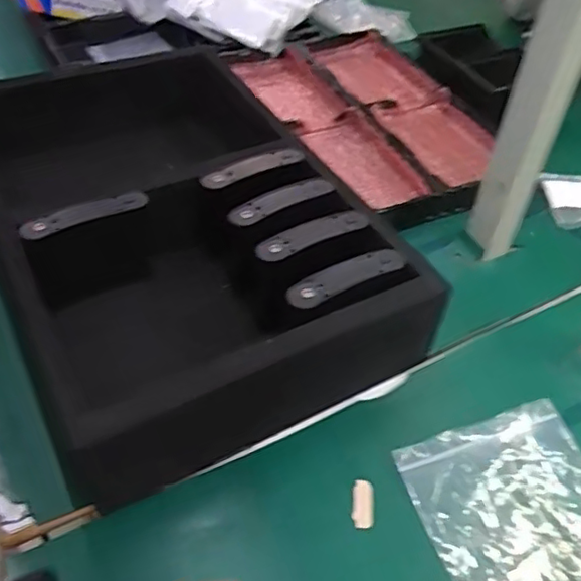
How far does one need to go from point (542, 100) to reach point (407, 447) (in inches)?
14.92

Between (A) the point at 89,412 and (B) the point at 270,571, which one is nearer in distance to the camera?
(A) the point at 89,412

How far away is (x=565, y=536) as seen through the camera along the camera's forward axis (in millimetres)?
541

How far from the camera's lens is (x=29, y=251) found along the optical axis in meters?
0.59

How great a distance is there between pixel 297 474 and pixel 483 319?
327 millimetres

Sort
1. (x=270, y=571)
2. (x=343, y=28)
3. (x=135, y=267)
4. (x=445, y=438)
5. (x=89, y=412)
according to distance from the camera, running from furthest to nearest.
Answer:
1. (x=343, y=28)
2. (x=135, y=267)
3. (x=445, y=438)
4. (x=270, y=571)
5. (x=89, y=412)

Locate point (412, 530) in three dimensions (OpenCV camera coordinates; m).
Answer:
(0.107, 0.211, 0.535)

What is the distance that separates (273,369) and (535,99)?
39.3cm

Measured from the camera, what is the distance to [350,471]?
561 mm

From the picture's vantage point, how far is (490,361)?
0.66 meters

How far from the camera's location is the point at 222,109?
36.06 inches

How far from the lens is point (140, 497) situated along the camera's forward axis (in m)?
0.54

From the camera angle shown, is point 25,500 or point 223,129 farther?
point 223,129

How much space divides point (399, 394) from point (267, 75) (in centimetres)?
70.4

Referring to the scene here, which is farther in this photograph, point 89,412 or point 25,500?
point 25,500

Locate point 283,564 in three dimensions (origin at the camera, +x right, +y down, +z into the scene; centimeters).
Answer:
(-0.6, 23.3, 51.8)

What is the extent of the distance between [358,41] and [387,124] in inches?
10.98

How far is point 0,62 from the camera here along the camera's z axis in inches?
47.84

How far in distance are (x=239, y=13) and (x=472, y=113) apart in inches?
18.38

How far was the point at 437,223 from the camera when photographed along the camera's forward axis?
843mm

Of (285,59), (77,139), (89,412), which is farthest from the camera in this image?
(285,59)

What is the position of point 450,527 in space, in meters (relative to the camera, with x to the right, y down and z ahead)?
(0.141, 0.209, 0.537)

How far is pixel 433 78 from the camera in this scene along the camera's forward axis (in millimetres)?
1044
